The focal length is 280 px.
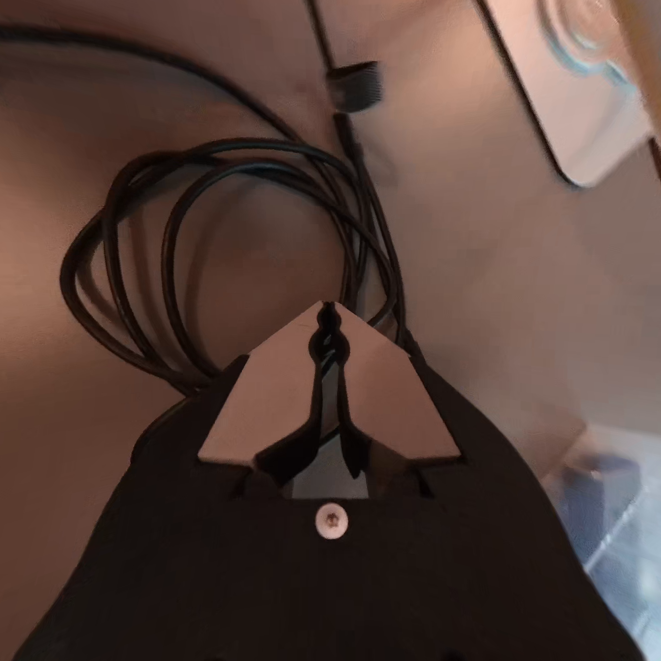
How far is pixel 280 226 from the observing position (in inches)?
5.97

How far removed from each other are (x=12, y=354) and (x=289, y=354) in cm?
12.3

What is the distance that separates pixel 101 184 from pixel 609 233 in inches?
13.99

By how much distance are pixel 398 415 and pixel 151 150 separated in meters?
0.161

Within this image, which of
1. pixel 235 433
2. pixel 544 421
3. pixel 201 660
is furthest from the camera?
pixel 544 421

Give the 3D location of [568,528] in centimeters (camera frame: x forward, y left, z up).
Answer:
(17.4, -14.9, -12.4)

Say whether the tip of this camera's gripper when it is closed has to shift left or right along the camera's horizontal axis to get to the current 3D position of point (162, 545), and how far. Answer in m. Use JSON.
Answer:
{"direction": "left", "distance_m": 0.028}

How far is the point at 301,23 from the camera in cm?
15.3

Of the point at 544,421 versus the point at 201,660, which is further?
the point at 544,421

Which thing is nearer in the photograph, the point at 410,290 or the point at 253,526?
the point at 253,526

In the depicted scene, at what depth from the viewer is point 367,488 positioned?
0.504ft

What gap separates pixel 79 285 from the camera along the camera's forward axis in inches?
4.92

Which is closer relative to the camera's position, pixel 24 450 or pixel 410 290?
pixel 24 450

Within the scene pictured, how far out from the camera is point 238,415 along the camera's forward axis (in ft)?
0.244

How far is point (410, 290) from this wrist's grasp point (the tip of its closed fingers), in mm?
58

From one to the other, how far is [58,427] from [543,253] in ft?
1.025

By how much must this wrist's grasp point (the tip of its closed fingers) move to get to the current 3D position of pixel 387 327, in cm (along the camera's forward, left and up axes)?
(2.0, -3.6, -1.2)

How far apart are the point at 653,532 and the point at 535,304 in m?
0.143

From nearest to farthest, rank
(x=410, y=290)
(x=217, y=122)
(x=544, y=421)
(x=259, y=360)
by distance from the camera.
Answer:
(x=259, y=360) < (x=217, y=122) < (x=410, y=290) < (x=544, y=421)

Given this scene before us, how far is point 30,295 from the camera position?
12.0cm

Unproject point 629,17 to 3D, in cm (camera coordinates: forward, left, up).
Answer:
(12.3, -13.2, 13.8)

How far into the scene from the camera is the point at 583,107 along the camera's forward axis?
21.5 centimetres

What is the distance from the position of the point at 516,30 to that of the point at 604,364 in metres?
0.262

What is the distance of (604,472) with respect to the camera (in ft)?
0.621

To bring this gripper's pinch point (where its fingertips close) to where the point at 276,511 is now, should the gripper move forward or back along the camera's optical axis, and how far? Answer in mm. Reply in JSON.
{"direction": "back", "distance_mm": 102}

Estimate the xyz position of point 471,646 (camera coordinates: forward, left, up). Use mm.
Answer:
(37, -19, -43)

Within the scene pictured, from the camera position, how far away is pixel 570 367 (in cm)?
22.1
